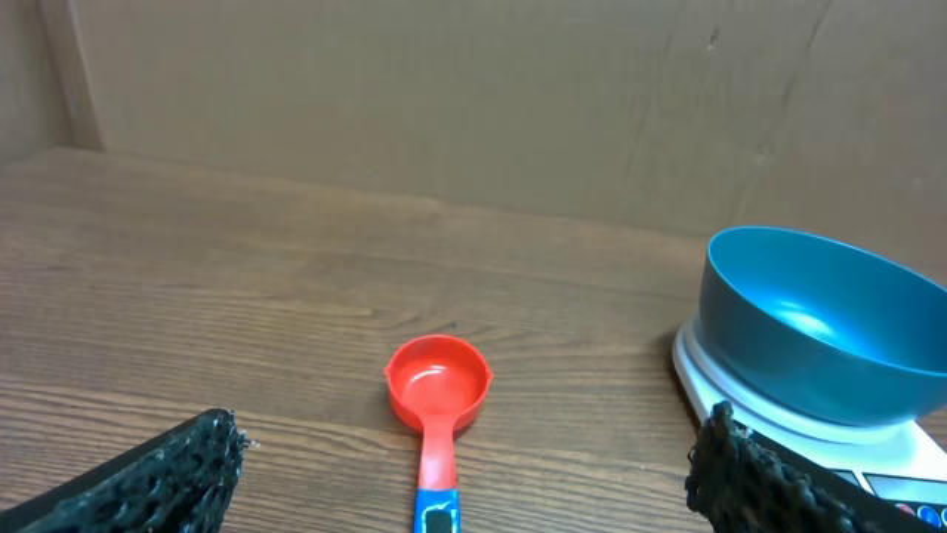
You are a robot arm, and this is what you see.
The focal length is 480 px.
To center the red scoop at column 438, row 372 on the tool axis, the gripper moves 0.024 m left and 0.135 m down.
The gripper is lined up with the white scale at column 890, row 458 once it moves 0.259 m right and 0.165 m down.
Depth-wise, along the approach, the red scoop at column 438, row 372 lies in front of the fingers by 0.190 m.
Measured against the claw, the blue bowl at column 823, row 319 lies right.
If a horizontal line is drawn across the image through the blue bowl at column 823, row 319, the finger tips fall below it.
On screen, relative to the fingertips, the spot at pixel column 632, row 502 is lower.
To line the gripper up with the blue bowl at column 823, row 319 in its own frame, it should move 0.278 m right and 0.132 m down.
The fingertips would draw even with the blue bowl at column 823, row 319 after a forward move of 0.253 m.
